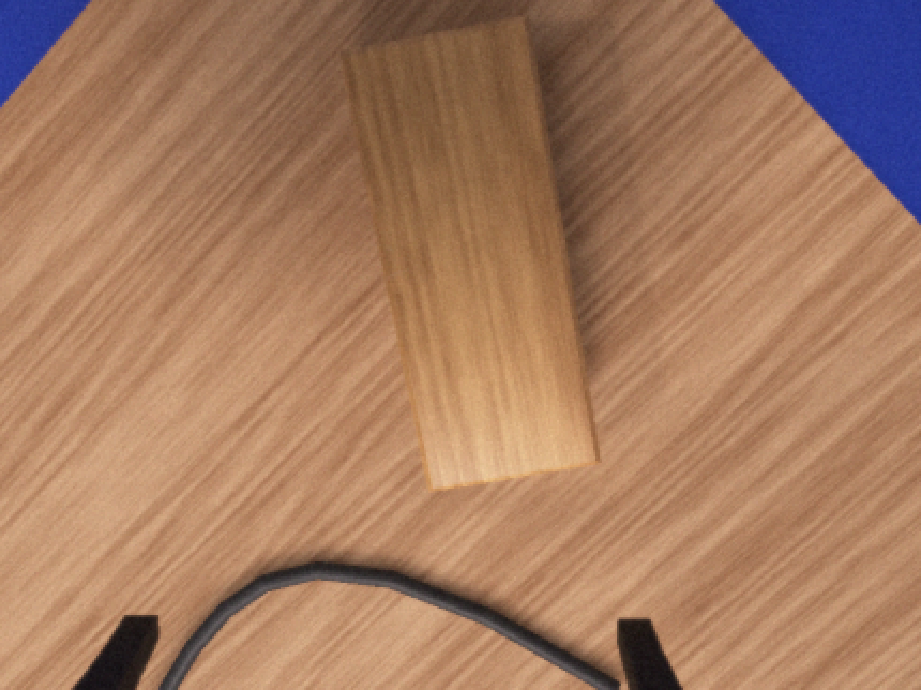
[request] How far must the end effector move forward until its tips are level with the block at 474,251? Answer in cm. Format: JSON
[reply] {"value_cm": 3.8}
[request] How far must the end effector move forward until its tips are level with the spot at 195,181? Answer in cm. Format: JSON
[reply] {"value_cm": 6.8}
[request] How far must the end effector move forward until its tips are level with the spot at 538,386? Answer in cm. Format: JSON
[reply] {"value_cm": 3.6}
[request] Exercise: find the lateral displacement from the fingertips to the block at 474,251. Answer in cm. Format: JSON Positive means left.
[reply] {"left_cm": -1.4}
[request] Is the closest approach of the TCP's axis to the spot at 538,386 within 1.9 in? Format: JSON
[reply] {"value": true}
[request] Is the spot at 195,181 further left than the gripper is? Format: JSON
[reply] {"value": true}
